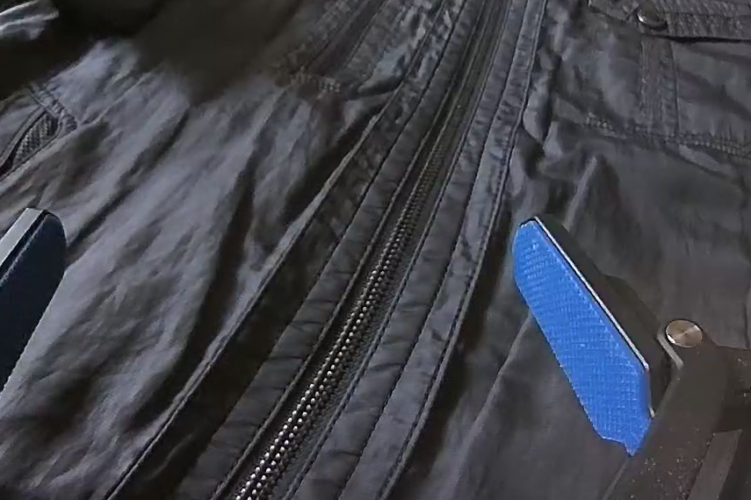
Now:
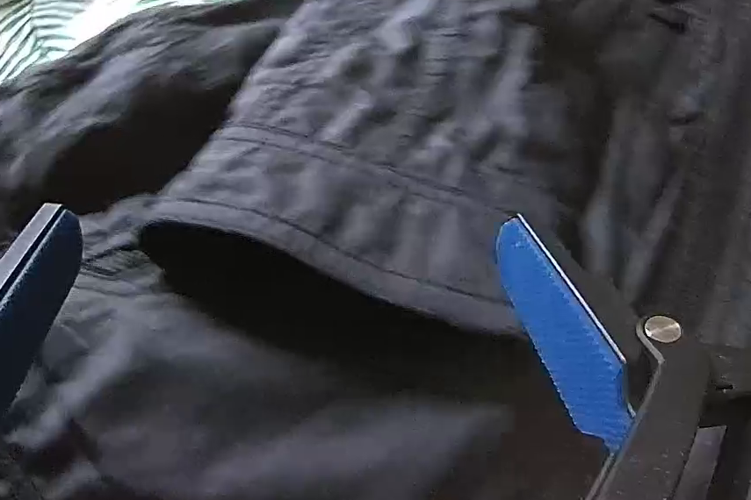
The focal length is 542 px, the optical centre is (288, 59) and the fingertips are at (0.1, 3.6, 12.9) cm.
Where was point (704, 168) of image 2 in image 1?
[396, 144]
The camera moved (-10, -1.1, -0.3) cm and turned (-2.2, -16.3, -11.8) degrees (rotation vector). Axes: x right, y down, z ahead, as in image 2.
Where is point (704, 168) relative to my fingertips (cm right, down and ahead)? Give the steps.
Same point in image 1: (396, 144)
Lens distortion: too large to triangulate
Depth ≈ 18.8 cm
Right of the camera ≈ 18.8 cm
Down from the camera ≈ 5.0 cm
Offset = (right, down, depth) - fingertips = (18.8, 5.0, 18.8) - (0.1, 3.6, 12.9) = (18.7, 1.4, 5.9) cm
Would the fingertips close on that exact spot? no
